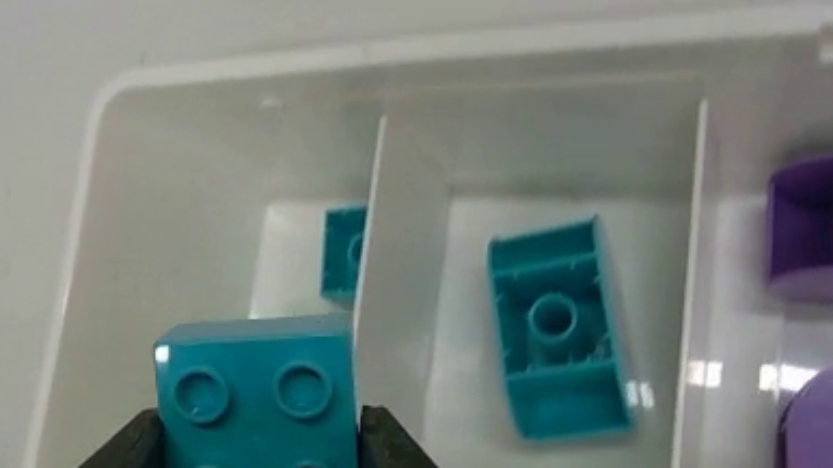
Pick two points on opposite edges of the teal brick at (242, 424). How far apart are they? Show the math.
True size ≈ 3.0 cm
Opposite edges: (164, 429), (354, 418)
Size in the image = √((354 − 164)² + (429 − 418)²) = 190 px
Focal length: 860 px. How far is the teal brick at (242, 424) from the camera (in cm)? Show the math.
Distance = focal length × true size / size in the image = 860 × 3.0 / 190 = 13.6 cm
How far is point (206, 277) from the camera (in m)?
0.310
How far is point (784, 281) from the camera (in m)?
0.220
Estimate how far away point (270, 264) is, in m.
0.334
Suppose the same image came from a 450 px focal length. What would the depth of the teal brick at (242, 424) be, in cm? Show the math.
Distance = focal length × true size / size in the image = 450 × 3.0 / 190 = 7.1 cm
